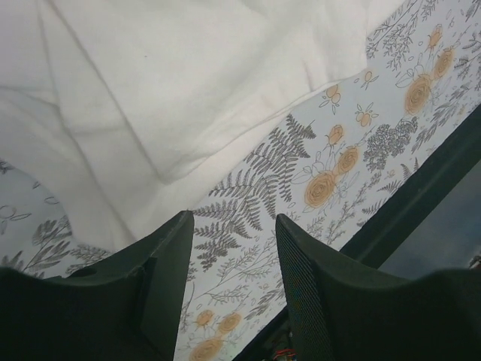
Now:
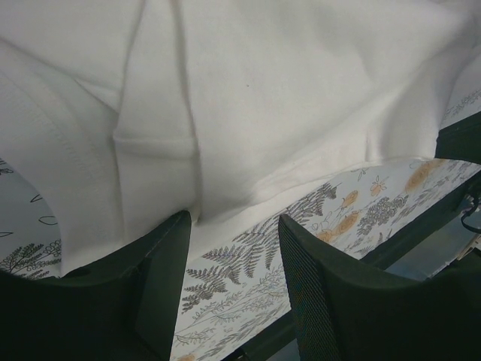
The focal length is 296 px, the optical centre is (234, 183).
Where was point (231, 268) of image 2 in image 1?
[232, 222]
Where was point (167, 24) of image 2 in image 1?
[65, 33]
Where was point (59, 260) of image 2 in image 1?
[73, 231]
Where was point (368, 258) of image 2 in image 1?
[402, 196]
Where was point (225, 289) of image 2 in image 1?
[238, 245]
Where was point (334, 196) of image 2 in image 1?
[313, 135]
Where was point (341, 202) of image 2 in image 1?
[326, 140]
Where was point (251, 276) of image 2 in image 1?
[260, 229]
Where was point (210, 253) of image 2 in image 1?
[202, 210]
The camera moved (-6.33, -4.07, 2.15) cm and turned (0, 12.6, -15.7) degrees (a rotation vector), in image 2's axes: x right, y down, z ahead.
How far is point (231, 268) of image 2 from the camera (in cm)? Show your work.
In image 1: (232, 222)
Lens distortion: small
Without the rotation = (232, 222) rotated by (0, -12.6, 15.7) degrees = (156, 212)
Disparity in x = 156 - 231 = -75 px
Pixels from centre = 156 - 234 = -78 px
Depth = (focal length · move right - pixels from centre · move ahead) / disparity = (296 · (-6.33) - (-78) · 2.15) / (-75) = (-1873.68 - (-167.7)) / (-75) = -1705.98 / (-75) = 22.7 cm
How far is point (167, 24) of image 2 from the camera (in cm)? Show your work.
In image 1: (65, 33)
Lens distortion: small
Without the rotation = (65, 33) rotated by (0, -12.6, 15.7) degrees = (24, -46)
Disparity in x = 24 - 167 = -143 px
Pixels from centre = 24 - 234 = -210 px
Depth = (focal length · move right - pixels from centre · move ahead) / disparity = (296 · (-6.33) - (-210) · 2.15) / (-143) = (-1873.68 - (-451.5)) / (-143) = -1422.18 / (-143) = 9.9 cm
